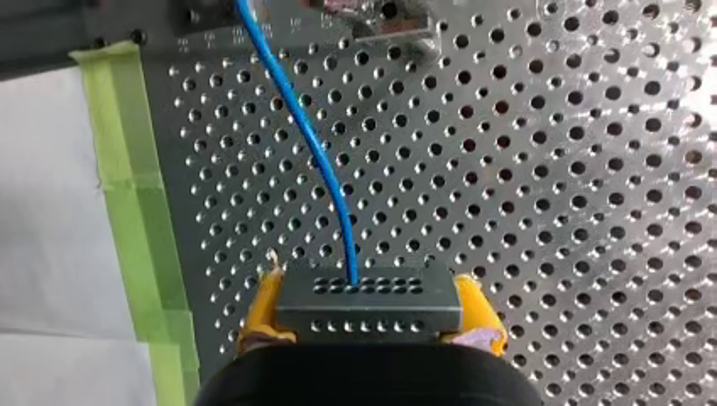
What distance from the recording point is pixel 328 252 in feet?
1.151

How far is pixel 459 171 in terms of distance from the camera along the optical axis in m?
0.315

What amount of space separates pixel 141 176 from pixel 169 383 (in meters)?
0.162

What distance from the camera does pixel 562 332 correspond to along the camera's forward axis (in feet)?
1.053

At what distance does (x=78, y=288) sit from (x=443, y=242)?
0.288 m

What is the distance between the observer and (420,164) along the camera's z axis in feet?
1.067

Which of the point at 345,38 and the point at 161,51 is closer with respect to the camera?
the point at 345,38

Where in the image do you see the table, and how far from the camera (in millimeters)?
[548, 210], 308 millimeters

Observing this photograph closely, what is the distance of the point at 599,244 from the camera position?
30.5cm

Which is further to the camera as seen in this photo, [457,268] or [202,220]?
[202,220]

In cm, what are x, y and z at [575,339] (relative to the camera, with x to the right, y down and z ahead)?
(13.4, 7.6, 32.0)

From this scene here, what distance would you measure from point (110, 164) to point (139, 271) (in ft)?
0.267

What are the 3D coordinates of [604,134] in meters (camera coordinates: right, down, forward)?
(0.139, -0.047, 0.292)

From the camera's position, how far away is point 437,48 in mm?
302

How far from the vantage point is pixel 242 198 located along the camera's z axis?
357 millimetres

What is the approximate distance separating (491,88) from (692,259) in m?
0.153

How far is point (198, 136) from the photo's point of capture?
1.150 ft

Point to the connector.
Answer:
[369, 296]
